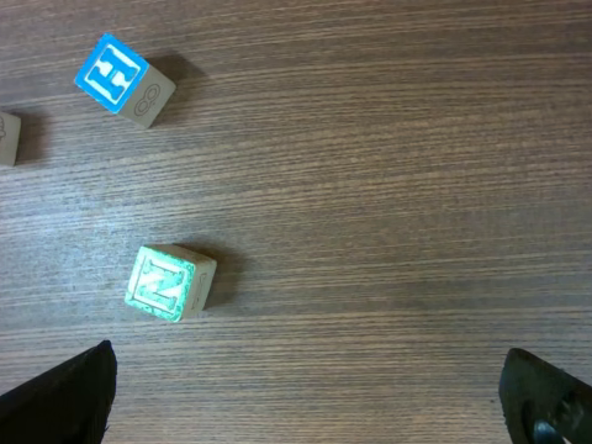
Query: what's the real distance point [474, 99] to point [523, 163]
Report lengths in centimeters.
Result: 4.0 centimetres
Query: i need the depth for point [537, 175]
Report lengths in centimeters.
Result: 19.3 centimetres
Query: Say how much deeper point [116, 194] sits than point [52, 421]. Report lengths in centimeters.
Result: 15.3 centimetres
